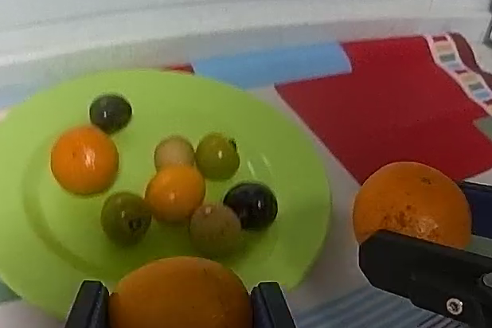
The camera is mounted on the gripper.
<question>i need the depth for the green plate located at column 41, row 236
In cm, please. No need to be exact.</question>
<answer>26 cm.</answer>
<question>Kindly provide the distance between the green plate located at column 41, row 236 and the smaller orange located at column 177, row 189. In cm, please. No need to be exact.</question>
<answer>That's roughly 8 cm.</answer>
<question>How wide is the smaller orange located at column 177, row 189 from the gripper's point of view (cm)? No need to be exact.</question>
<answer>I'd say 4 cm.</answer>
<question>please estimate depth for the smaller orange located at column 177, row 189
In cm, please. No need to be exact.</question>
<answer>Roughly 27 cm.</answer>
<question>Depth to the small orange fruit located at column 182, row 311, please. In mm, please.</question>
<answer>The small orange fruit located at column 182, row 311 sits about 103 mm away.</answer>
